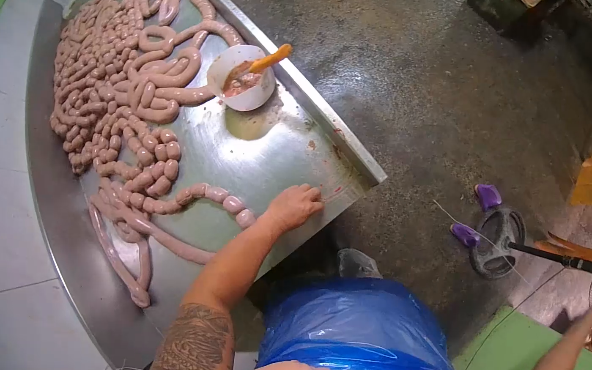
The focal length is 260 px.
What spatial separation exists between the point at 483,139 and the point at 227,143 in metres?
1.52

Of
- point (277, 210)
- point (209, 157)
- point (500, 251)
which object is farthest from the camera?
point (500, 251)

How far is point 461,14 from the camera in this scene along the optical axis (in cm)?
141.2

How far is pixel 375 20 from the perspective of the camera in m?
1.48

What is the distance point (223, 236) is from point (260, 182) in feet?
0.58

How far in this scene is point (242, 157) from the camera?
26.34 inches

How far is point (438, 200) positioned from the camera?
52.68 inches

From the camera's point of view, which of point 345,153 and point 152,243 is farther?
point 152,243

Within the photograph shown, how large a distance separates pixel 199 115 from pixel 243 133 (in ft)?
0.52

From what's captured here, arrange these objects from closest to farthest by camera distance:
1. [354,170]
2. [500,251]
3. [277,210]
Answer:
[277,210] < [354,170] < [500,251]

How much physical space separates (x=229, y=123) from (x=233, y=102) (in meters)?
0.08

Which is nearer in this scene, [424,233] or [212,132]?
[212,132]

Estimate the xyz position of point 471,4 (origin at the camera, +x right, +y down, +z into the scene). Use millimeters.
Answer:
(1325, -1471, 1331)

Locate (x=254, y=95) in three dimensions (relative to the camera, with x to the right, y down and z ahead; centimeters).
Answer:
(-10.2, -20.5, 57.2)

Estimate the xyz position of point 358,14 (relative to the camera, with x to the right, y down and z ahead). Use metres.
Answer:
(0.389, -1.191, 1.491)

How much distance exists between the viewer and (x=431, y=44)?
1.41m

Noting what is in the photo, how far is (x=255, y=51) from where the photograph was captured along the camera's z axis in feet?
2.01

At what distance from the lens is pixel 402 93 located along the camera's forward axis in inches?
55.71

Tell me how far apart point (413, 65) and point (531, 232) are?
4.542ft

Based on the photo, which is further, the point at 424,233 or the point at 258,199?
the point at 424,233

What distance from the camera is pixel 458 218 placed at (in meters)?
1.30

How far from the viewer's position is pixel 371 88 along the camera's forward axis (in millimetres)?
1437

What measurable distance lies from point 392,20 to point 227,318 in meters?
1.90
